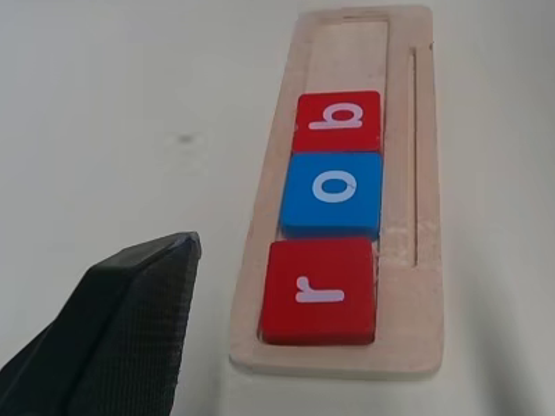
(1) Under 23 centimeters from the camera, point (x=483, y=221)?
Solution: Yep
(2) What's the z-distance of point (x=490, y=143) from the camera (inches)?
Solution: The camera is 7.3 inches from point (x=490, y=143).
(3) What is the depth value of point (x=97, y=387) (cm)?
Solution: Around 6.7 centimeters.
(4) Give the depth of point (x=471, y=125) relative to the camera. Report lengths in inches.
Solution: Estimated at 7.6 inches.
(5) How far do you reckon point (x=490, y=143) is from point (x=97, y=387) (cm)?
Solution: Straight line: 16.0 centimeters.
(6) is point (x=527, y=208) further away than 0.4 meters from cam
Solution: Nope
